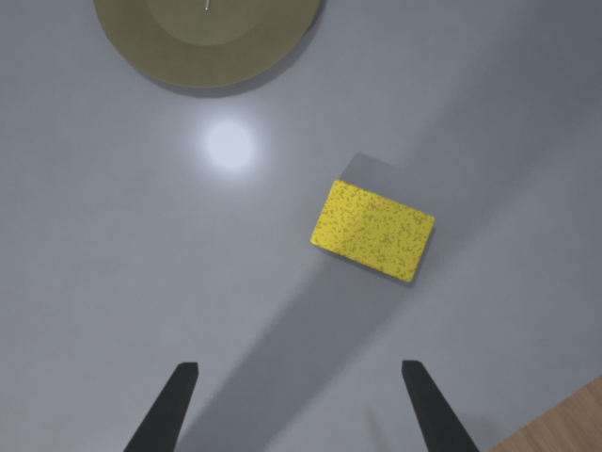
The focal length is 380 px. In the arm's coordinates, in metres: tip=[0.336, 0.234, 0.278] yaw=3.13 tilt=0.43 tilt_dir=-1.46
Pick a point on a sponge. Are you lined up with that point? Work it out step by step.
Sponge: pixel (372, 230)
Spot straight below the gripper: (313, 287)
Error right in the image ≈ 0.061 m
Error up in the image ≈ 0.060 m
Image right, in the arm's axes = (cos(yaw), sin(yaw)) = (cos(3.13), sin(3.13)) = (-1.000, 0.012)
Image up, in the arm's axes = (-sin(yaw), cos(yaw)) = (-0.012, -1.000)
Move = error right × image right + error up × image up = 0.061 × (-1.000, 0.012) + 0.060 × (-0.012, -1.000) = (-0.062, -0.059) m
Target = tip + move = (0.336, 0.234) + (-0.062, -0.059) = (0.274, 0.175) m
Distance to move = √((-0.062)² + (-0.059)²) = 0.086 m
Lined up (within 0.02 m)? 0.086 ≥ 0.02, so no
